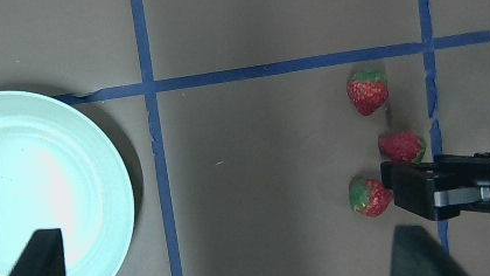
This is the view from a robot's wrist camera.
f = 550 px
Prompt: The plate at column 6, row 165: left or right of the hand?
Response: left

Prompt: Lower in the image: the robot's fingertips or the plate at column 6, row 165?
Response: the robot's fingertips

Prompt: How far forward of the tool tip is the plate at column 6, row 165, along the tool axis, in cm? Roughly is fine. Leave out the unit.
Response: 28

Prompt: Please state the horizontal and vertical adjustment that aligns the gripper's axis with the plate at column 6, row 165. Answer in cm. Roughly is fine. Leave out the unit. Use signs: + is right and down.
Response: [-17, 7]

